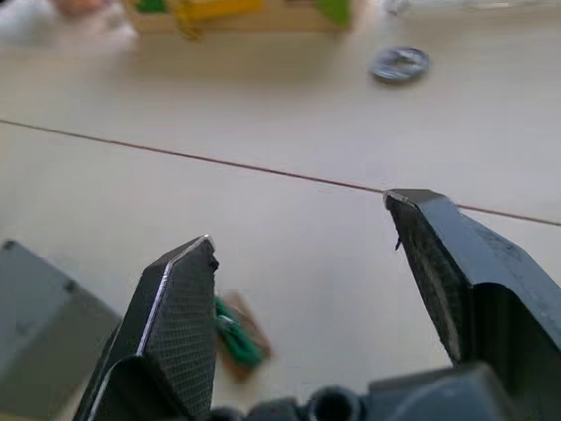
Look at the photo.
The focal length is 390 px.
camera to the spot at (414, 207) distance pls
[meters] Roughly is fine. -> 0.08
Looking at this photo, is the spot at (460, 413) farther from the camera than the spot at (28, 358)? Answer yes or no. -> no
Estimate the distance from the camera to the spot at (422, 240). [meters] Roughly is fine. -> 0.08
distance from camera to the spot at (350, 21)? [meters] Roughly is fine. -> 0.37
Judge whether the spot at (179, 391) lies more than 0.15 metres away from the camera. Answer yes or no. -> no
